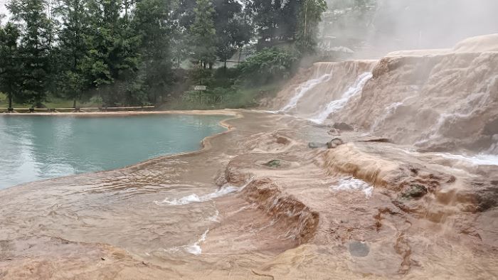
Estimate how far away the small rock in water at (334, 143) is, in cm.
799.6
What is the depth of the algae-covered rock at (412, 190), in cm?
497.3
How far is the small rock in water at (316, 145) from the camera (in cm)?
848.0
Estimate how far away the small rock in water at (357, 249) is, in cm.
398.6
